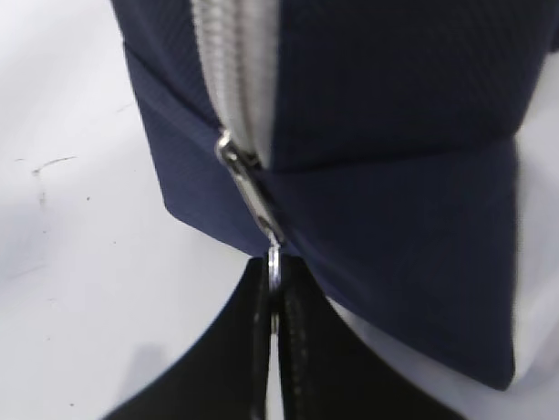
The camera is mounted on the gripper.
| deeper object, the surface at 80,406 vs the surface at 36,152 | the surface at 36,152 |
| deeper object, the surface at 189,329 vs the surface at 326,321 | the surface at 189,329 |
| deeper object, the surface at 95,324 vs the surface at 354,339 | the surface at 95,324 |
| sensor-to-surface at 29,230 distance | 198 millimetres |
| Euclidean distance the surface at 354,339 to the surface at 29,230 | 171 millimetres |
